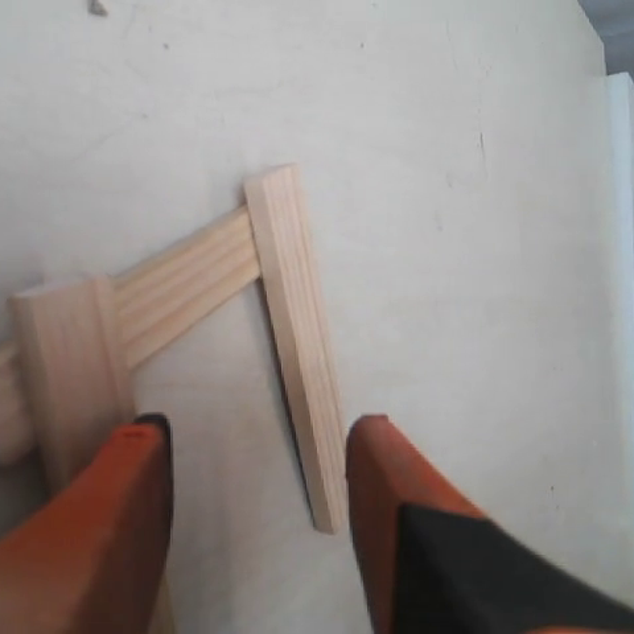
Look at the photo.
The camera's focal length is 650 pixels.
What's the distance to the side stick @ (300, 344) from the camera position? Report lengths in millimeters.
187
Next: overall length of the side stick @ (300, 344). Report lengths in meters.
0.108
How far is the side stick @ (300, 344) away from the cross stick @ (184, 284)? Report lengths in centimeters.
4.6
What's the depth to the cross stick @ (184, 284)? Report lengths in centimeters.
15.7
